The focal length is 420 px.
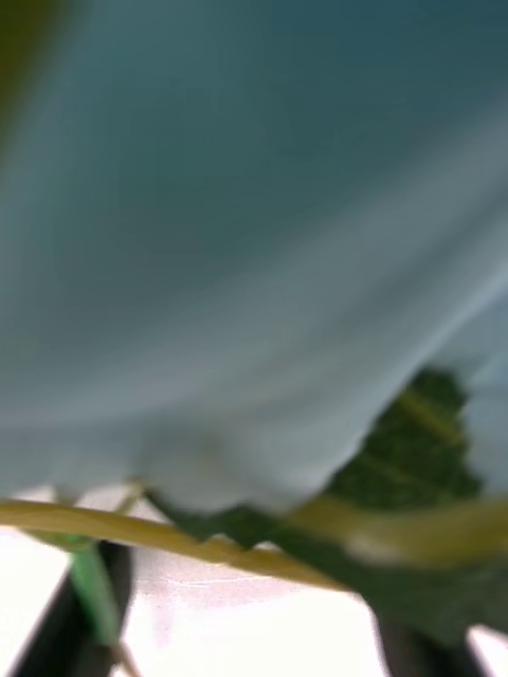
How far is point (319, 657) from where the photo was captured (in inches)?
5.14
